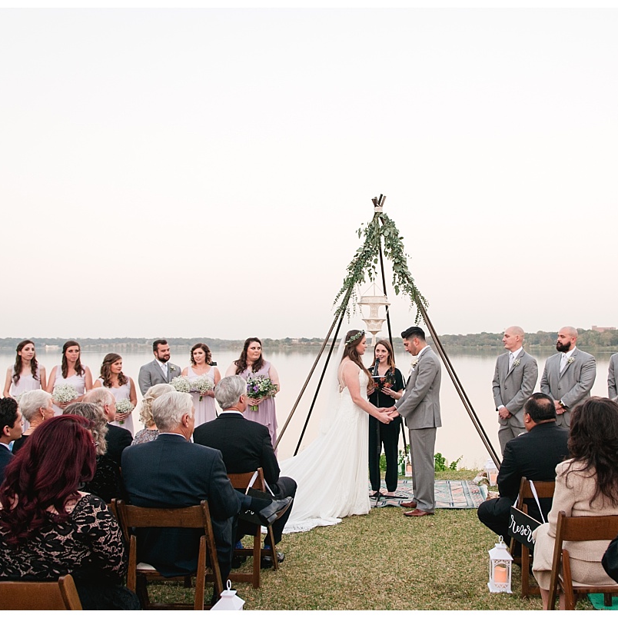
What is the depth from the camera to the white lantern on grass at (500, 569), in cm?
427.0
